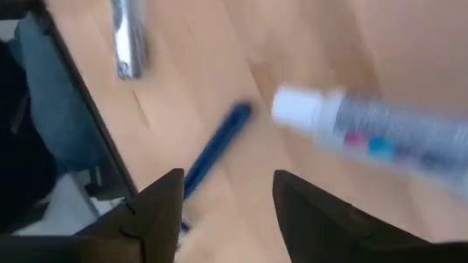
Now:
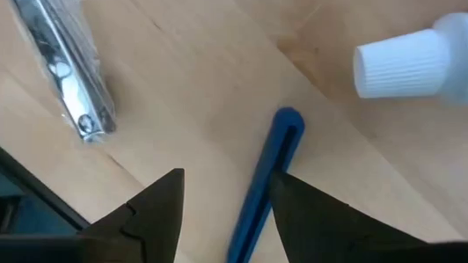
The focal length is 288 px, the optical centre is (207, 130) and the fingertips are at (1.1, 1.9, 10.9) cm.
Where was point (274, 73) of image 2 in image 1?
[241, 77]
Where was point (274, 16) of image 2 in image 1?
[250, 43]
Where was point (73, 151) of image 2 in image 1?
[112, 81]
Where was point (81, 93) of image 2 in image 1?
[126, 46]
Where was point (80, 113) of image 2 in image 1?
[121, 60]
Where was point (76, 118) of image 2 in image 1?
[119, 61]
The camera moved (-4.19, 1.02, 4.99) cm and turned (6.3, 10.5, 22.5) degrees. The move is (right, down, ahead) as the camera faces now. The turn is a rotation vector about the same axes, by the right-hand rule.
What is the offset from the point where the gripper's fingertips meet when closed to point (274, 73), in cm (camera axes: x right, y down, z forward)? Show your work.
In image 1: (241, 77)
Lens distortion: small
Corrected for the turn = (241, 77) rotated by (-6.3, -10.5, -22.5) degrees = (173, 110)
Shift in x = 173 − 274 = -101 px
Pixels from centre = 173 − 207 = -34 px
Depth = (focal length × move right − pixels from centre × move ahead) ÷ shift = (288 × (-4.19) − (-34) × 4.99) ÷ (-101) = (-1206.72 − (-169.66)) ÷ (-101) = -1037.06 ÷ (-101) = 10.3 cm
Right of the camera = (x − centre x) × depth ÷ focal length = (274 − 207) × 10.3 ÷ 288 = 2.4 cm
Down from the camera = (y − centre y) × depth ÷ focal length = (73 − 130) × 10.3 ÷ 288 = -2.0 cm
Offset = (right, down, depth) − fingertips = (2.4, -2.0, 10.3) − (1.1, 1.9, 10.9) = (1.3, -3.9, -0.6) cm
If I closed now, would that point be between the fingertips? no
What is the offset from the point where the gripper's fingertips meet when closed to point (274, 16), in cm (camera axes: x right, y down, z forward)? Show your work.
In image 1: (250, 43)
Lens distortion: small
Corrected for the turn = (250, 43) rotated by (-6.3, -10.5, -22.5) degrees = (168, 77)
Shift in x = 168 − 274 = -106 px
Pixels from centre = 168 − 207 = -39 px
Depth = (focal length × move right − pixels from centre × move ahead) ÷ shift = (288 × (-4.19) − (-39) × 4.99) ÷ (-106) = (-1206.72 − (-194.61)) ÷ (-106) = -1012.11 ÷ (-106) = 9.5 cm
Right of the camera = (x − centre x) × depth ÷ focal length = (274 − 207) × 9.5 ÷ 288 = 2.2 cm
Down from the camera = (y − centre y) × depth ÷ focal length = (16 − 130) × 9.5 ÷ 288 = -3.8 cm
Offset = (right, down, depth) − fingertips = (2.2, -3.8, 9.5) − (1.1, 1.9, 10.9) = (1.1, -5.7, -1.4) cm
If I closed now, would that point be between the fingertips? no
